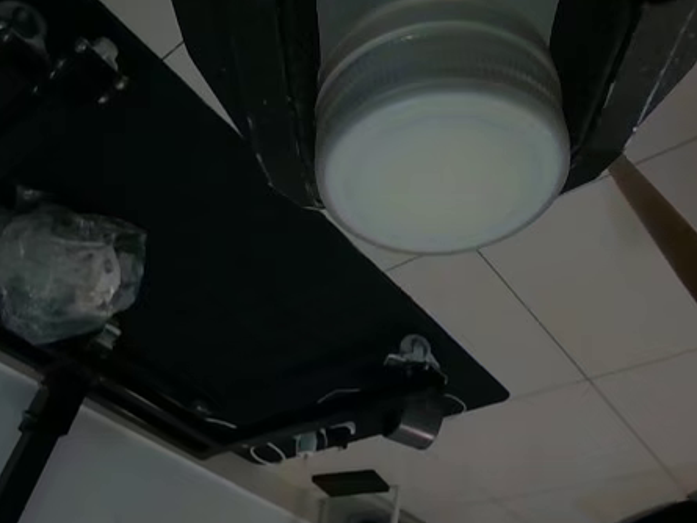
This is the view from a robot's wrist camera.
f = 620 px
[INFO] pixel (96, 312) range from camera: 117.8 centimeters.
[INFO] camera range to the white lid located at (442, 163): 7.7 centimeters.
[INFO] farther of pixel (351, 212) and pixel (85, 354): Pixel (85, 354).
